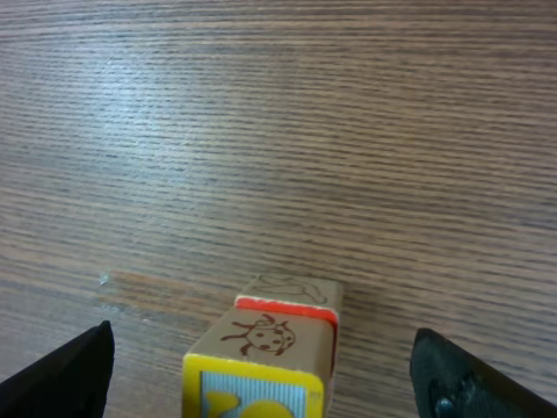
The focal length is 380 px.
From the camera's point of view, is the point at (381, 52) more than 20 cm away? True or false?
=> False
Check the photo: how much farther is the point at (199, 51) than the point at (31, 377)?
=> Close to 7.4 cm.
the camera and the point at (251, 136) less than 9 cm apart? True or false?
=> False
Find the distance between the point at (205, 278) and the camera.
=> I'd estimate 14.2 cm.
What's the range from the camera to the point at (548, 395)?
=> 12.1 cm from the camera.
